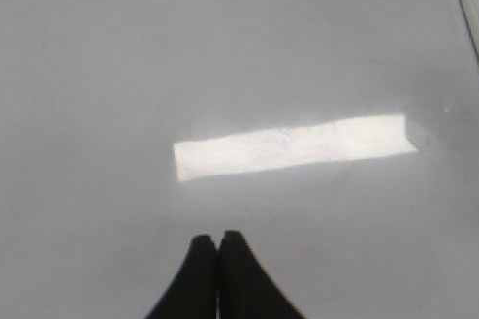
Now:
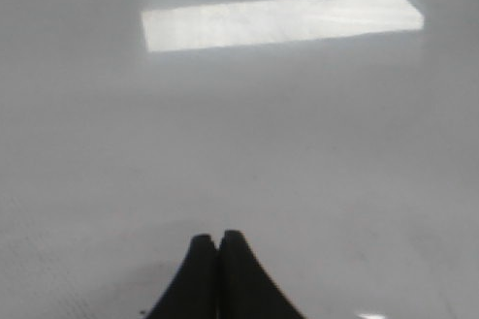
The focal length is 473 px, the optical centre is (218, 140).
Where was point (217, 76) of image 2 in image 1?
hidden
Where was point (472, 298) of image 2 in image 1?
out of view
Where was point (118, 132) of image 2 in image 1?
hidden
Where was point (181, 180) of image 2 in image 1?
out of view
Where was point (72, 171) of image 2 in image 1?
out of view
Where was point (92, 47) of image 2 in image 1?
[144, 238]
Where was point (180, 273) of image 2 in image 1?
on the gripper
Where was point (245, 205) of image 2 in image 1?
out of view
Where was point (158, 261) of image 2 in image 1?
out of view
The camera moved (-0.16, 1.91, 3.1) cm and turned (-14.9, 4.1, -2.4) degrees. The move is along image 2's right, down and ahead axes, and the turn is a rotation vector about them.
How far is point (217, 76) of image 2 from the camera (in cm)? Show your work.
Match in image 1: hidden, so can't triangulate
Estimated depth ~ 15.4 cm
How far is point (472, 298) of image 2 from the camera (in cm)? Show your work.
Match in image 1: out of view, so can't triangulate
Estimated depth ~ 13.7 cm
